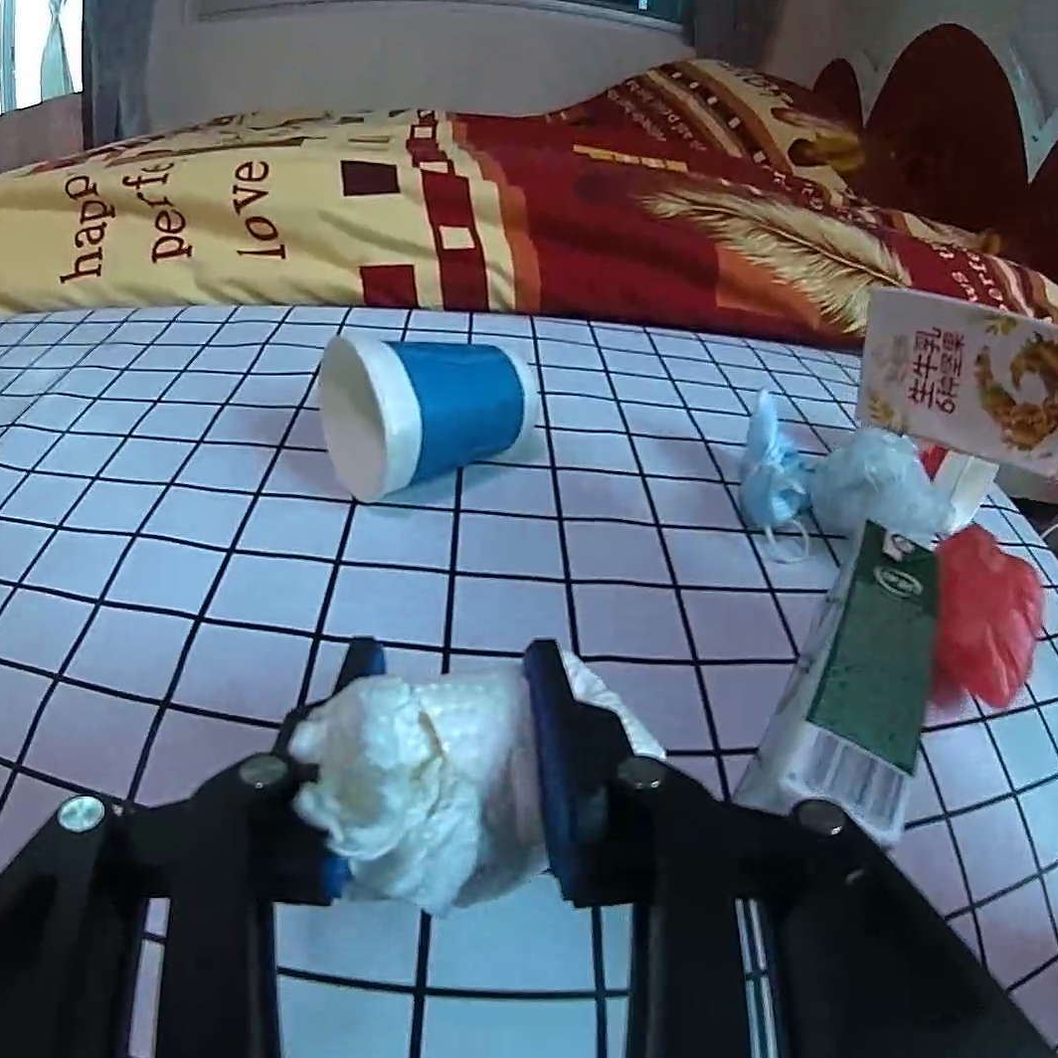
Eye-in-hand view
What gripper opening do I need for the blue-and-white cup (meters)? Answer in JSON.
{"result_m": 0.060}

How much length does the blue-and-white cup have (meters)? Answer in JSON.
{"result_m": 0.098}

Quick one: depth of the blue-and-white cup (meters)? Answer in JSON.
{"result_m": 0.236}

